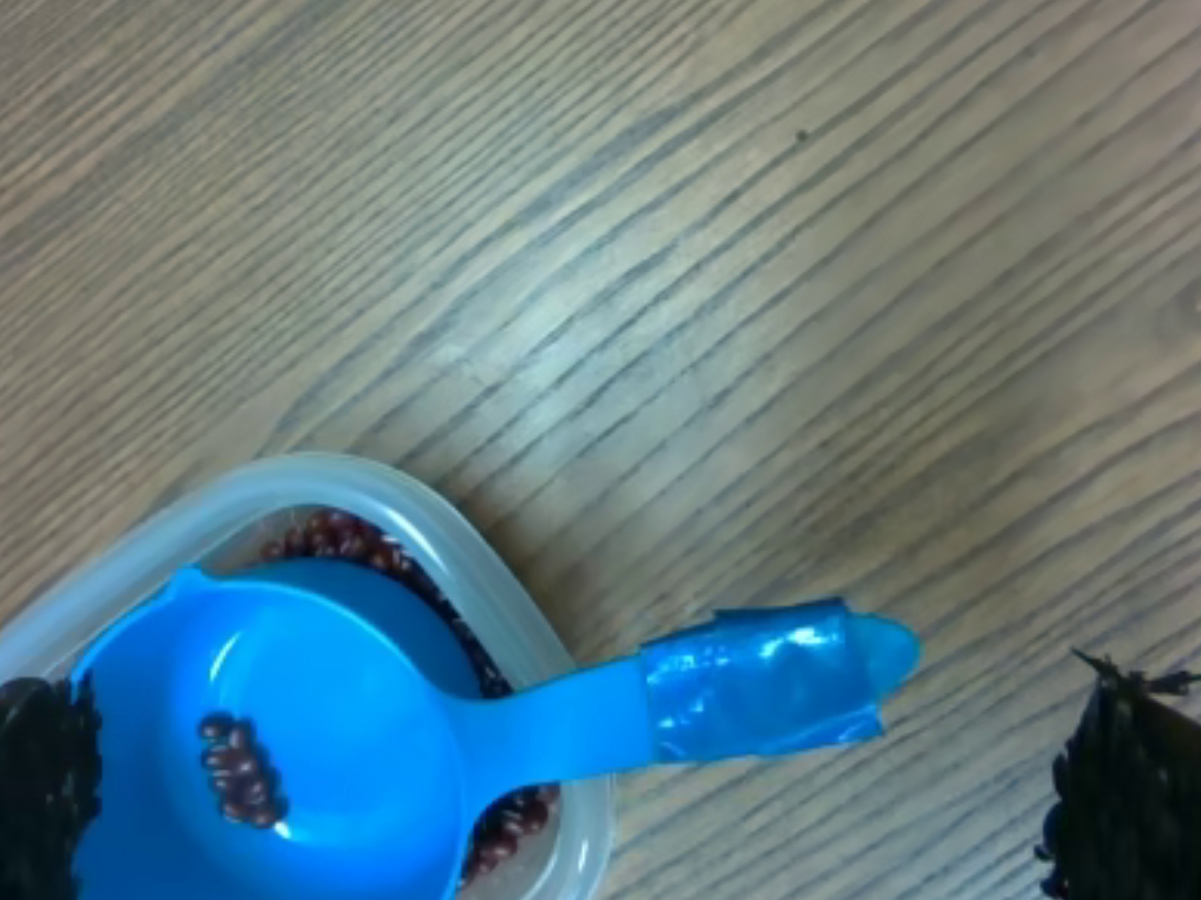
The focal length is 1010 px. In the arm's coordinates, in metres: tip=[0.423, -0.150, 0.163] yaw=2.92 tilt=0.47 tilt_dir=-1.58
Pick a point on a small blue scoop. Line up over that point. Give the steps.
Small blue scoop: pixel (304, 647)
Spot straight below the gripper: (659, 519)
Offset right in the picture ~ -0.082 m
Offset up in the picture ~ -0.028 m
Picture right, in the arm's axes = (cos(yaw), sin(yaw)) = (cos(2.92), sin(2.92)) = (-0.976, 0.220)
Picture up, in the arm's axes = (-sin(yaw), cos(yaw)) = (-0.220, -0.976)
Move = offset right * picture right + offset up * picture up = -0.082 * (-0.976, 0.220) + (-0.028) * (-0.220, -0.976) = (0.086, 0.009) m
Target = tip + move = (0.423, -0.150) + (0.086, 0.009) = (0.509, -0.141) m
Distance to move = sqrt(0.086**2 + 0.009**2) = 0.086 m
Lined up before the move (within 0.02 m)? 0.086 >= 0.02, so no
